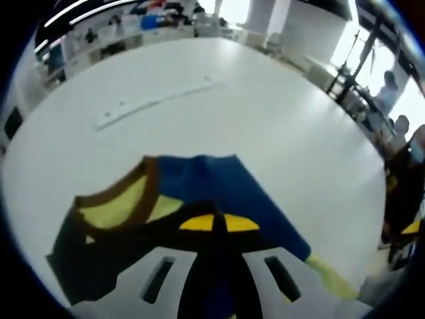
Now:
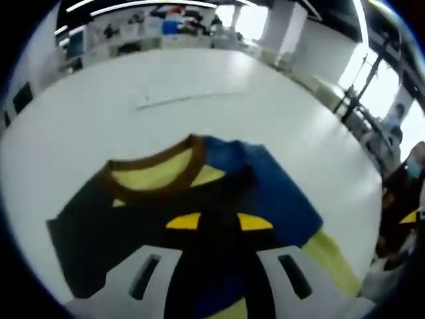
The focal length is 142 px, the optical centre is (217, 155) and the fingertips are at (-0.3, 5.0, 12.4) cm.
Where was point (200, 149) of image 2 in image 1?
[154, 175]
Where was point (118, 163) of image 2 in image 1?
[84, 198]
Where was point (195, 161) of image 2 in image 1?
[149, 192]
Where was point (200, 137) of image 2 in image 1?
[154, 160]
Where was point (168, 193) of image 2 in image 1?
[126, 230]
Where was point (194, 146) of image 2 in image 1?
[148, 172]
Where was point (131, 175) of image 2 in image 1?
[95, 211]
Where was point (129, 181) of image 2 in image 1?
[94, 218]
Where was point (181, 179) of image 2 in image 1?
[135, 216]
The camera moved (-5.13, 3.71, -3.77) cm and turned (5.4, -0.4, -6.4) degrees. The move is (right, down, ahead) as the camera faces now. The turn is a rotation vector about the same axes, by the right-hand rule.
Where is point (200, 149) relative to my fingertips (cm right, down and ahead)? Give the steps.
Match in image 1: (154, 175)
Lens distortion: too large to triangulate
Estimated depth ≈ 18.6 cm
Right of the camera = (x - centre x) * depth / focal length = (200 - 217) * 18.6 / 142 = -2.2 cm
Down from the camera = (y - centre y) * depth / focal length = (149 - 155) * 18.6 / 142 = -0.8 cm
Offset = (right, down, depth) - fingertips = (-2.2, -0.8, 18.6) - (-0.3, 5.0, 12.4) = (-1.9, -5.8, 6.2) cm
Is that point where the fingertips would close? no
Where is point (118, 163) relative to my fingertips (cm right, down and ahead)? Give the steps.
Match in image 1: (84, 198)
Lens distortion: too large to triangulate
Estimated depth ≈ 14.7 cm
Right of the camera ≈ -12.6 cm
Down from the camera ≈ 0.9 cm
Offset = (right, down, depth) - fingertips = (-12.6, 0.9, 14.7) - (-0.3, 5.0, 12.4) = (-12.3, -4.1, 2.3) cm
Is that point where the fingertips would close? no
